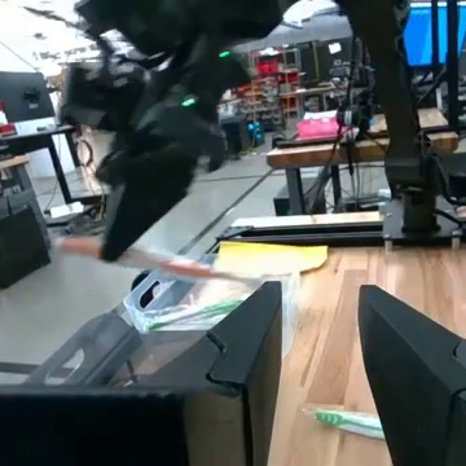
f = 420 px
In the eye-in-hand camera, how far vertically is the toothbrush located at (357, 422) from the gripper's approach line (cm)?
Approximately 23.5 centimeters down.

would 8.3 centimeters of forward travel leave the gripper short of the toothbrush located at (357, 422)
Yes.

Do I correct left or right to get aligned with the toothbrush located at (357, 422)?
Right, that's it.

